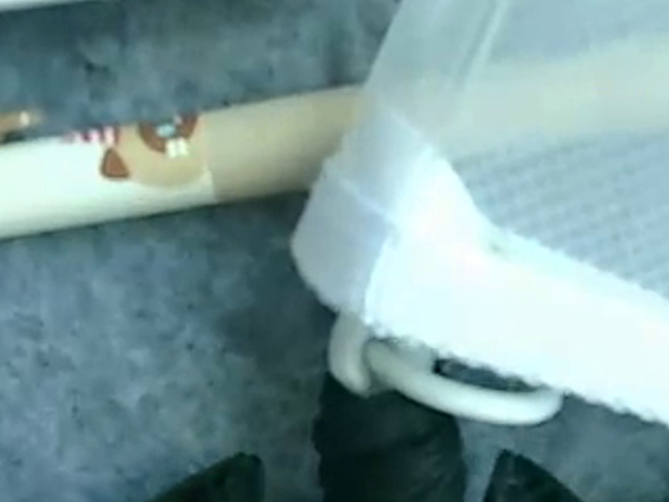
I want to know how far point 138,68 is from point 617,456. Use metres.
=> Roughly 0.081 metres.
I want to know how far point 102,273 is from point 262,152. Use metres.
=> Roughly 0.029 metres.
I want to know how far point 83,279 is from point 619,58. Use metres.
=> Roughly 0.072 metres.
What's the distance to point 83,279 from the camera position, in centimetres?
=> Roughly 12.2 centimetres.
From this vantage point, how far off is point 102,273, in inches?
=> Roughly 4.8 inches.
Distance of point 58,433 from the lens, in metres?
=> Roughly 0.127 metres.
